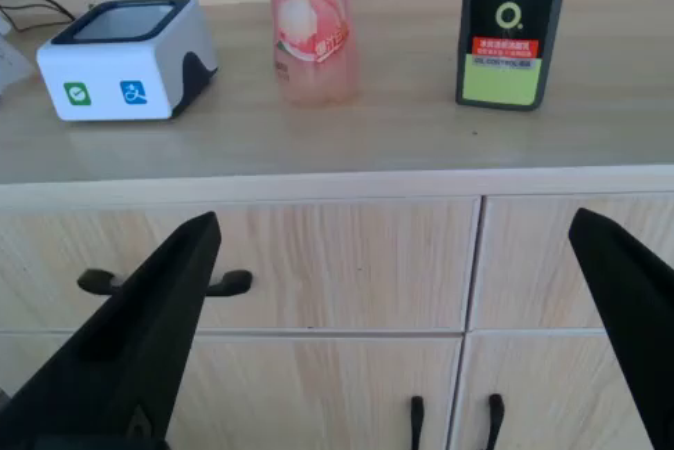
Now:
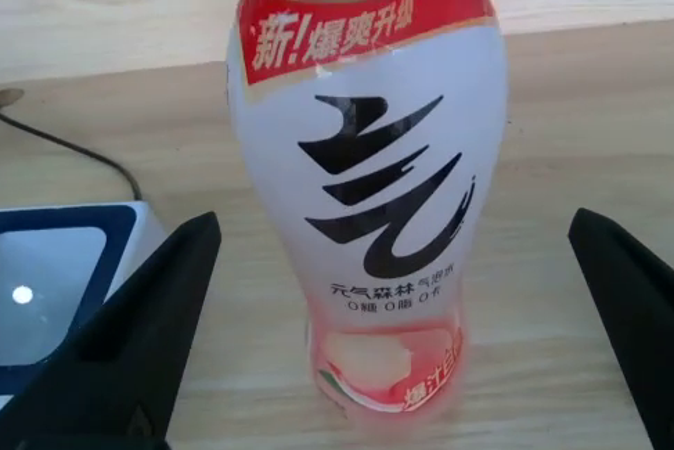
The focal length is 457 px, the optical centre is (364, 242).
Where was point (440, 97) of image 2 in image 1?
out of view
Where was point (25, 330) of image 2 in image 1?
[129, 34]
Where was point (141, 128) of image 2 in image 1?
hidden
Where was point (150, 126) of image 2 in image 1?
hidden
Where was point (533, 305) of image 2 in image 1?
[418, 82]
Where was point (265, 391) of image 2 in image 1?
[250, 104]
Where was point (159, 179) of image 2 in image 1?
hidden
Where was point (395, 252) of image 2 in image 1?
out of view
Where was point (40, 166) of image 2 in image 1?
hidden
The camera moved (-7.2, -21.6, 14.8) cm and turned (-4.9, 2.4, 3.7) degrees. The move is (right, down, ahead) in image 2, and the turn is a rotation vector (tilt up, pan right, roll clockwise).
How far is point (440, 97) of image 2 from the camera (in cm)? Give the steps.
Match in image 1: out of view, so can't triangulate
Estimated depth ≈ 8.2 cm
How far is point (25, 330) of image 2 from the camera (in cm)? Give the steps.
Match in image 1: (129, 34)
Lens distortion: small
Corrected for the turn = (129, 34) rotated by (4.9, -2.4, -3.7) degrees = (78, -3)
Shift in y = -3 - 330 = -333 px
Pixels from centre = -3 - 242 = -245 px
Depth = (focal length * move down - pixels from centre * move ahead) / shift = (457 * (-21.6) - (-245) * 14.8) / (-333) = (-9871.2 - (-3626)) / (-333) = -6245.2 / (-333) = 18.8 cm
